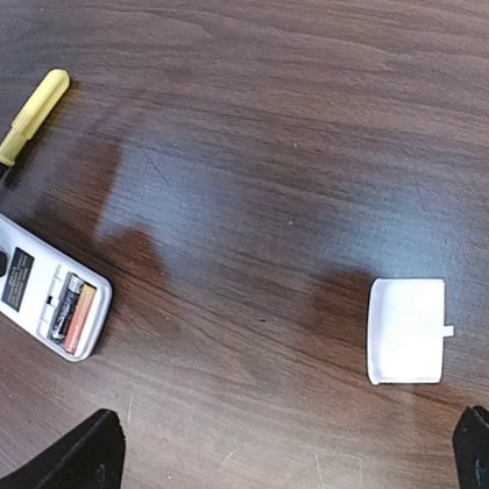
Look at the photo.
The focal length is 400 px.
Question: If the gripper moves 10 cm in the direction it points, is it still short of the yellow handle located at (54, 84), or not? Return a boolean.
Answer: true

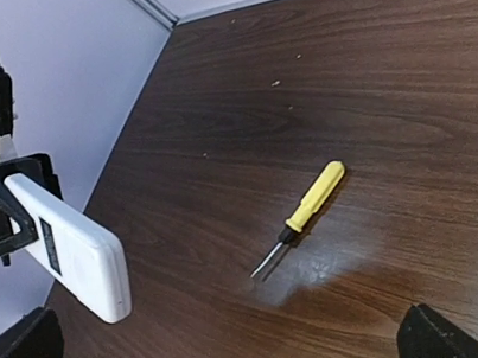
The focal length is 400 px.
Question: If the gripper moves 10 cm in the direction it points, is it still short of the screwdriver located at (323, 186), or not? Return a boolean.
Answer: true

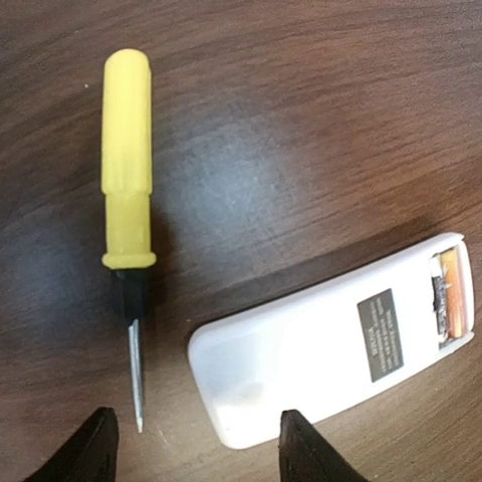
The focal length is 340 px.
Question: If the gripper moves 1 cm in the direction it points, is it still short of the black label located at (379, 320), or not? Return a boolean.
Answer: true

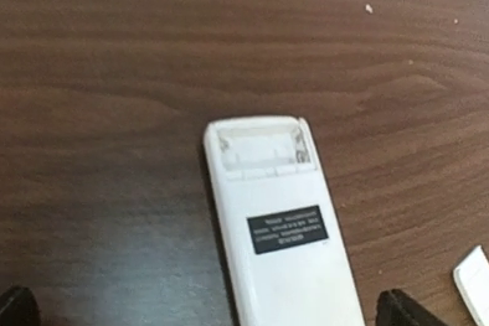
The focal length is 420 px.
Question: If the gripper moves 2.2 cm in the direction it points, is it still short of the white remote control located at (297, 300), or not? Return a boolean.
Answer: true

